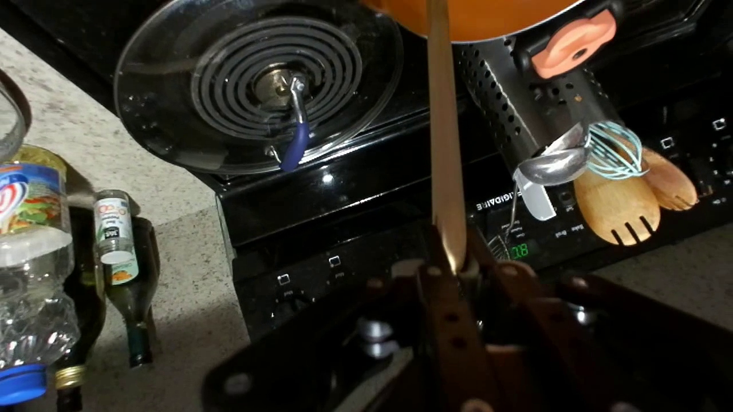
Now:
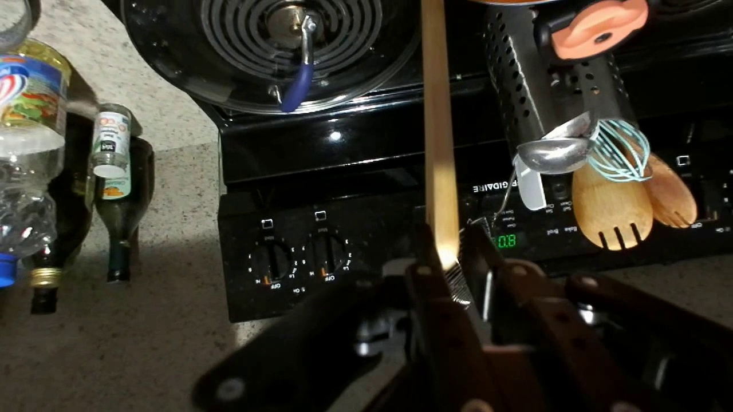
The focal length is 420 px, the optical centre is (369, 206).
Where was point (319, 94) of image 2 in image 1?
[310, 143]
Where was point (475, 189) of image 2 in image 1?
[478, 206]
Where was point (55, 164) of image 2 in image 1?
[67, 262]
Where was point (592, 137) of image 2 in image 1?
[586, 144]
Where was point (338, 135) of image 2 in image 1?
[335, 178]
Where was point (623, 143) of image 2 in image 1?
[614, 142]
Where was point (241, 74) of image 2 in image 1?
[234, 140]
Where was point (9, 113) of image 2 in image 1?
[15, 222]
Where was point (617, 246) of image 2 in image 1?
[632, 240]
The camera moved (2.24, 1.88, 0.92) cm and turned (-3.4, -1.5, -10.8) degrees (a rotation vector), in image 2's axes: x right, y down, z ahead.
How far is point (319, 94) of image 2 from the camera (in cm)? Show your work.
Match in image 1: (310, 143)
Lens distortion: small
Without the rotation = (310, 143) rotated by (3.4, 1.5, 10.8) degrees = (336, 109)
Disparity in x = 336 − 319 = 17 px
Pixels from centre = 336 − 369 = -33 px
Depth = (focal length × move right − pixels from centre × move ahead) ÷ disparity = (420 × 2.24 − (-33) × 0.92) ÷ 17 = (940.8 − (-30.36)) ÷ 17 = 971.16 ÷ 17 = 57.1 cm
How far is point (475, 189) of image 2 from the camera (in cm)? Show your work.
Match in image 1: (478, 206)
Lens distortion: small
Without the rotation = (478, 206) rotated by (3.4, 1.5, 10.8) degrees = (490, 203)
Disparity in x = 490 − 475 = 15 px
Pixels from centre = 490 − 369 = 121 px
Depth = (focal length × move right − pixels from centre × move ahead) ÷ disparity = (420 × 2.24 − 121 × 0.92) ÷ 15 = (940.8 − 111.32) ÷ 15 = 829.48 ÷ 15 = 55.3 cm
